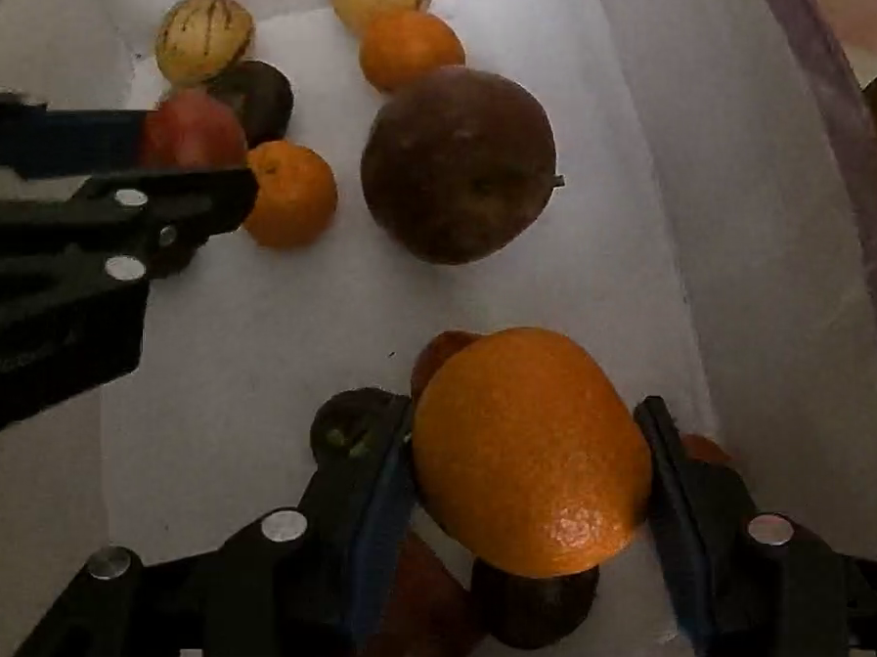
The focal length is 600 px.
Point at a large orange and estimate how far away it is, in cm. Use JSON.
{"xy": [533, 449], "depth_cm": 8.9}
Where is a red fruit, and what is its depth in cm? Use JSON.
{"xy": [193, 131], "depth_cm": 13.6}
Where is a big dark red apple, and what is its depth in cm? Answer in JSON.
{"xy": [460, 165], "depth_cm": 16.7}
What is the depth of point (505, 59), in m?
0.243
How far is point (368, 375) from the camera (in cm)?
19.9
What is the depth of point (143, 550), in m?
0.172
